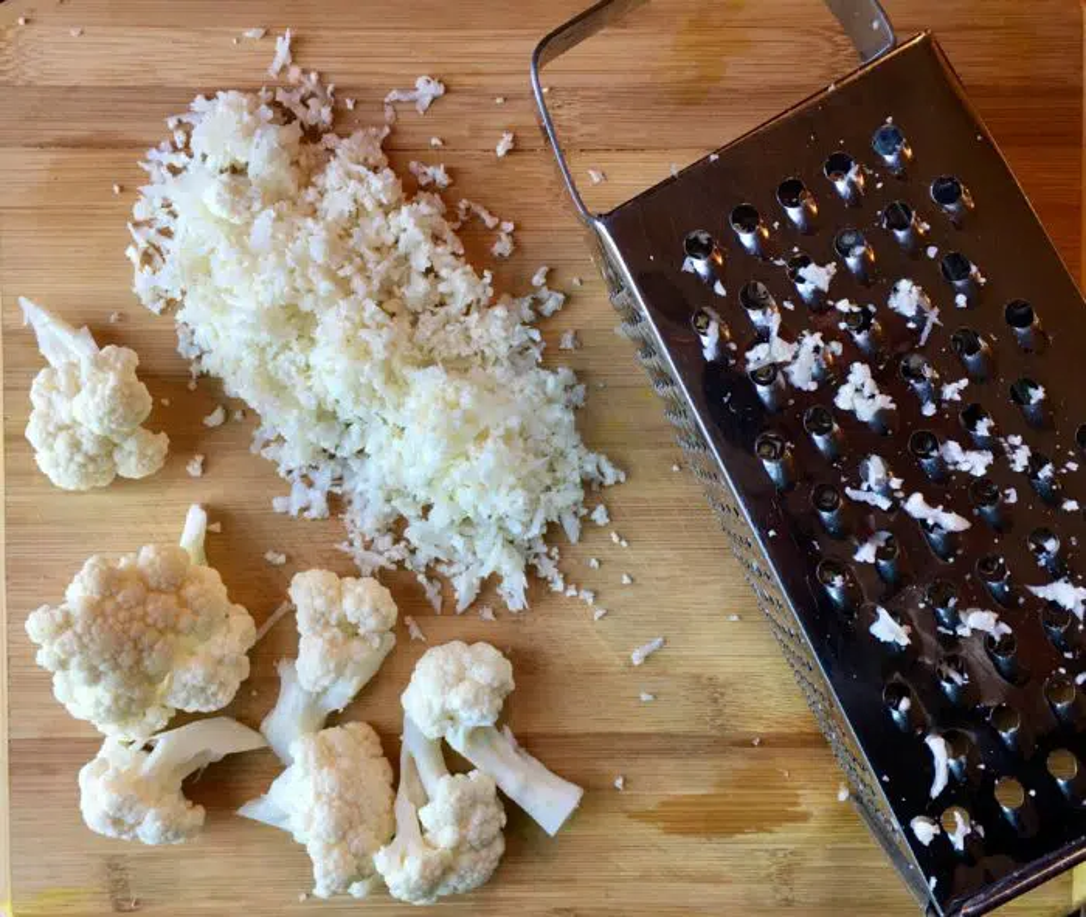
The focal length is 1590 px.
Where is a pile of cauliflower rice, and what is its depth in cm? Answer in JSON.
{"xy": [362, 343], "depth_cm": 42.9}
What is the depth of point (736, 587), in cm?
45.1
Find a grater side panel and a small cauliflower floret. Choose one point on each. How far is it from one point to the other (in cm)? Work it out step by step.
Grater side panel: pixel (767, 588), depth ≈ 40.8 cm
Small cauliflower floret: pixel (145, 636), depth ≈ 42.7 cm
Offset across the image ≈ 16.5 cm
Depth offset = 42.7 − 40.8 = 1.9 cm
Distance = √(offset across the image² + depth offset²) = √(16.5² + 1.9²) = 16.6 cm
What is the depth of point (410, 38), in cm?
44.9
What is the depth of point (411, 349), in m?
0.44
